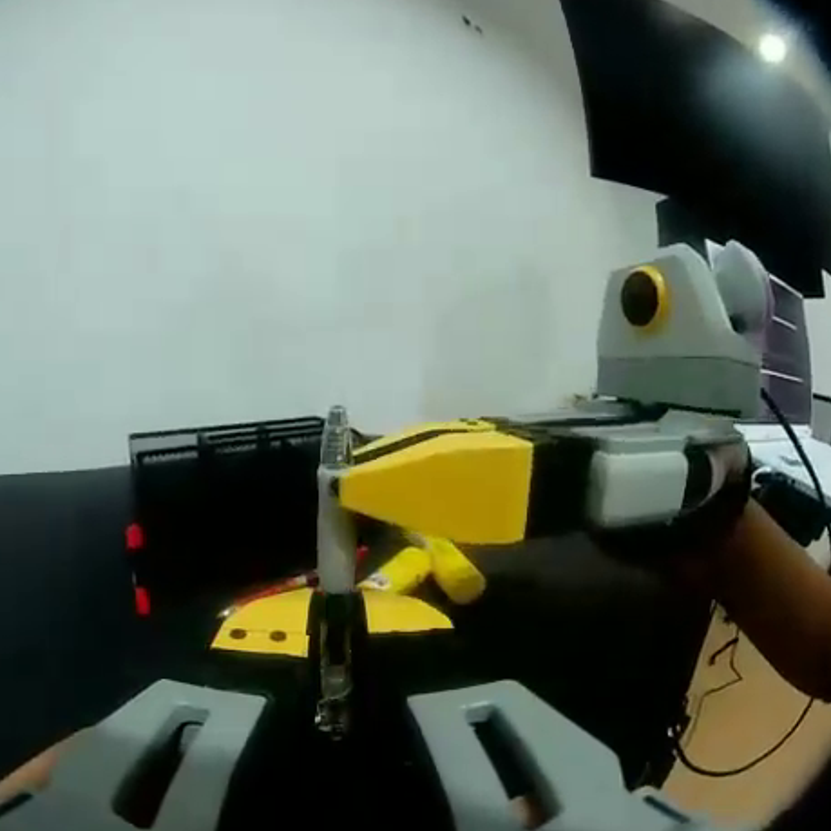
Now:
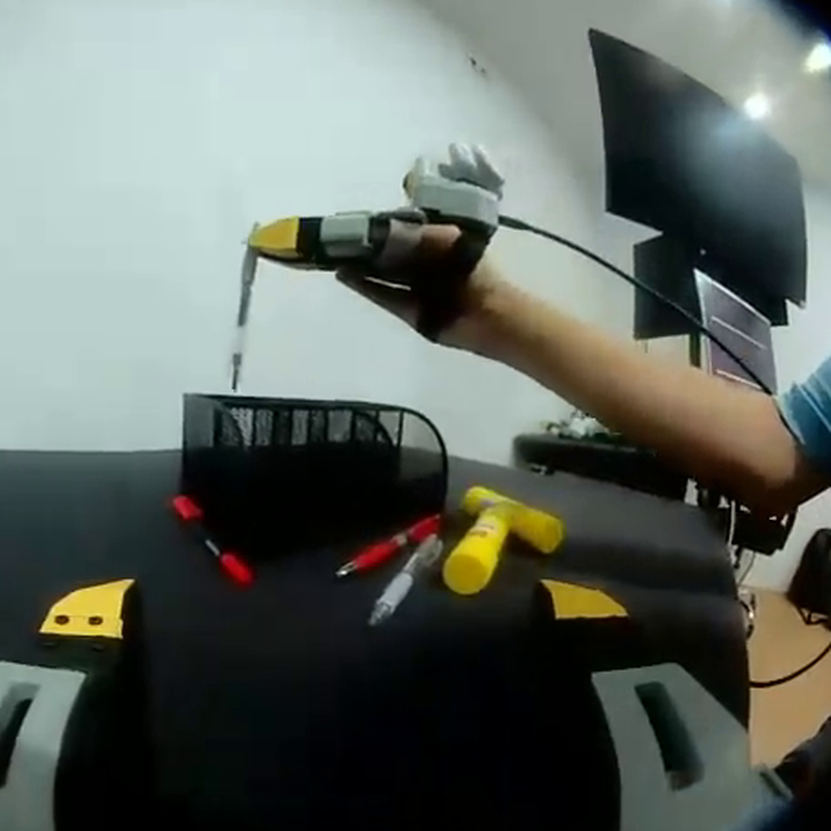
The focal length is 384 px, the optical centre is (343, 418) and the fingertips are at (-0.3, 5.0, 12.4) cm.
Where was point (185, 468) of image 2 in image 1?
[134, 501]
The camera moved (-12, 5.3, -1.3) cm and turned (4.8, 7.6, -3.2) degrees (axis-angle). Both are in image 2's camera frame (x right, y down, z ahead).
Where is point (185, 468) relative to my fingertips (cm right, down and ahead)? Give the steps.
Match in image 1: (134, 501)
Lens distortion: too large to triangulate
Depth by eye ≈ 32.1 cm
Right of the camera ≈ -14.1 cm
Down from the camera ≈ 4.4 cm
Offset = (right, down, depth) − fingertips = (-14.1, 4.4, 32.1) − (-0.3, 5.0, 12.4) = (-13.8, -0.6, 19.7) cm
Would closing now pinch that exact spot? no
